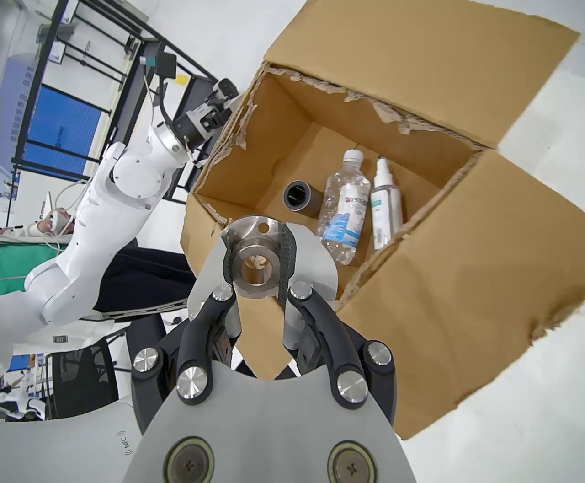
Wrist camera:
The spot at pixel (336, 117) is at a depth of 0.320 metres.
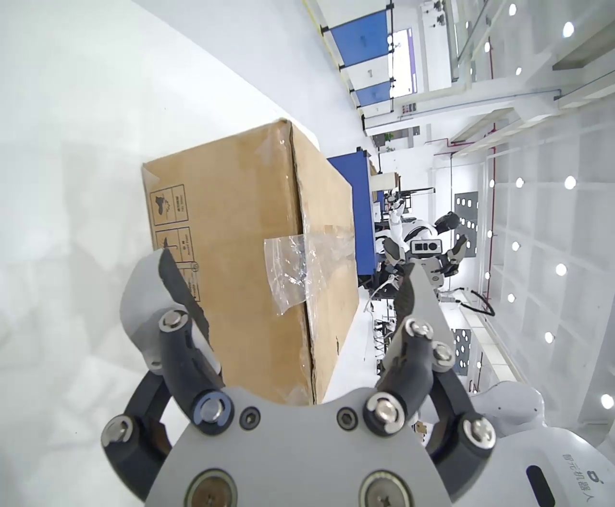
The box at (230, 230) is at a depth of 0.185 metres.
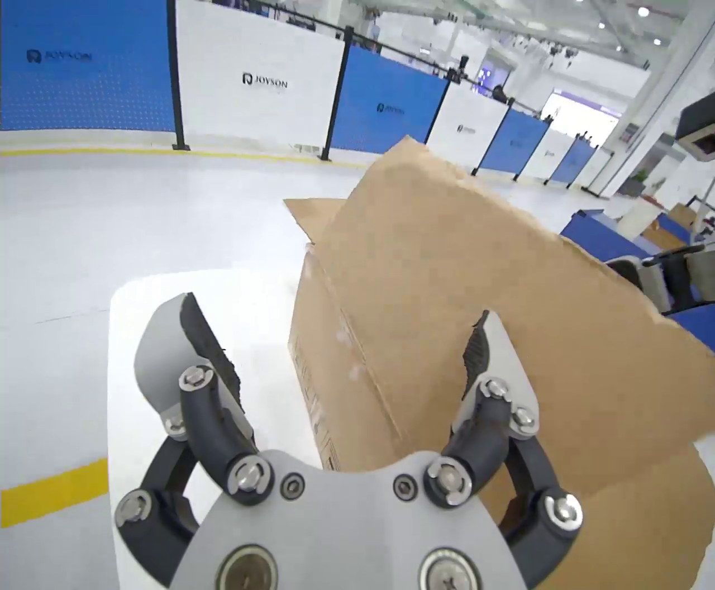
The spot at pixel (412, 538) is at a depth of 0.050 metres.
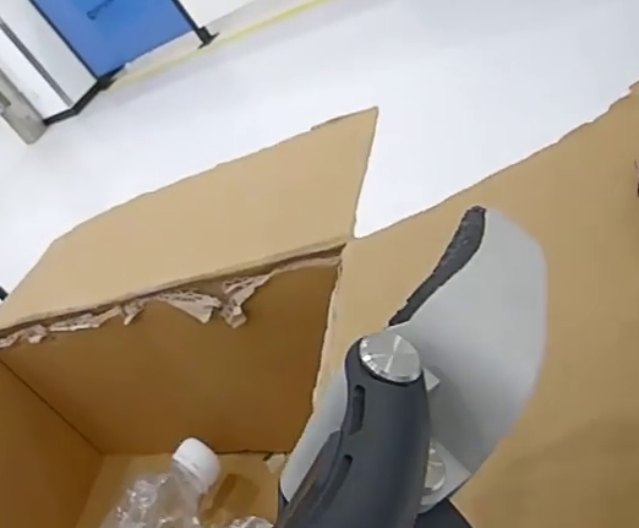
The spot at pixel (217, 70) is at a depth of 3.359 metres.
